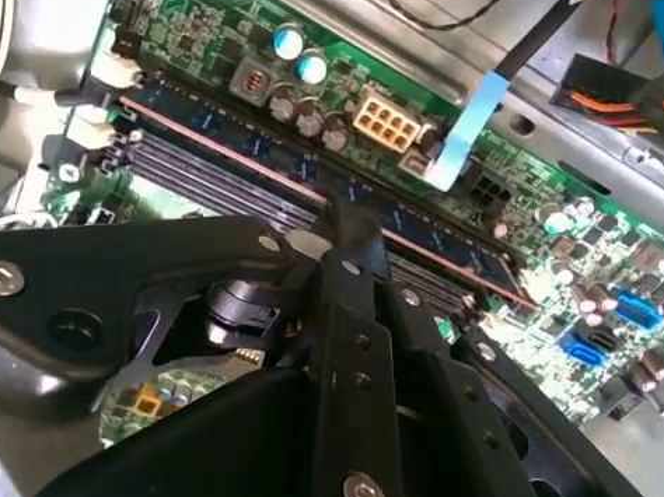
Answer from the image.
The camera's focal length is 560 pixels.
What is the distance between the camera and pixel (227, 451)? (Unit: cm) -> 6.9 cm
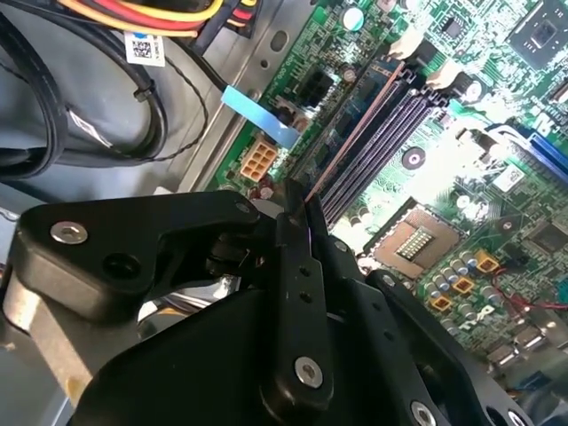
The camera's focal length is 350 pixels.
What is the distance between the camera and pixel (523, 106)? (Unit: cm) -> 16.4 cm
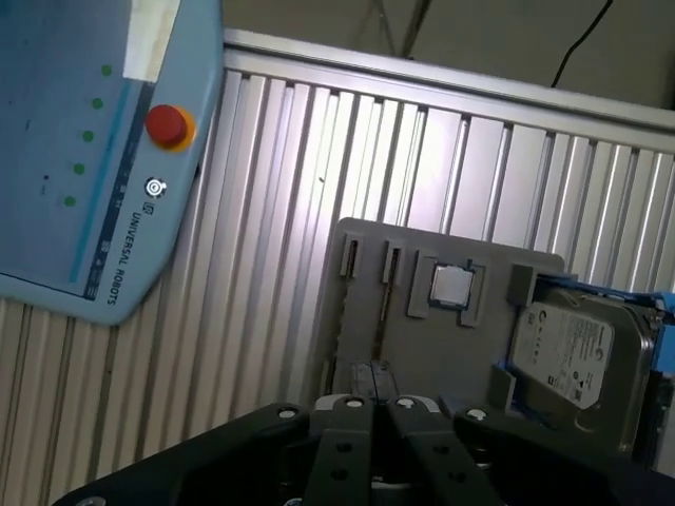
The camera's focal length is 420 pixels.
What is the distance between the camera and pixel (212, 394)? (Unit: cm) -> 38.0 cm
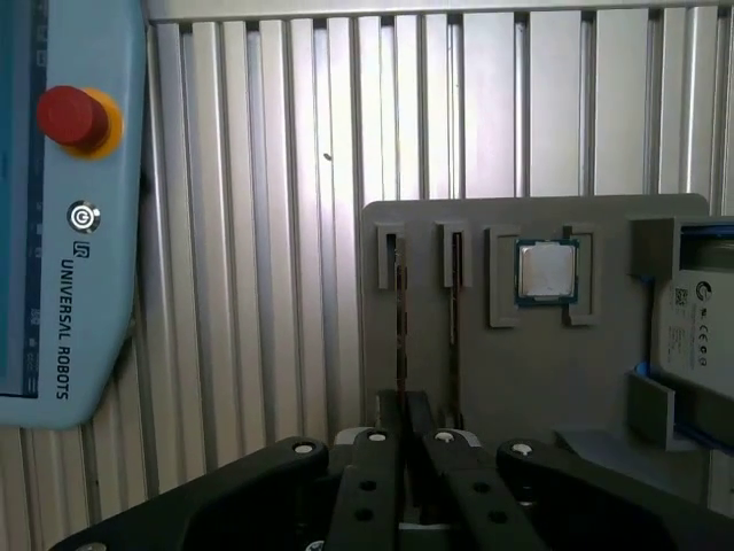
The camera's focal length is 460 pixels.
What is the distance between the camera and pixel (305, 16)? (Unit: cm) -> 26.6 cm
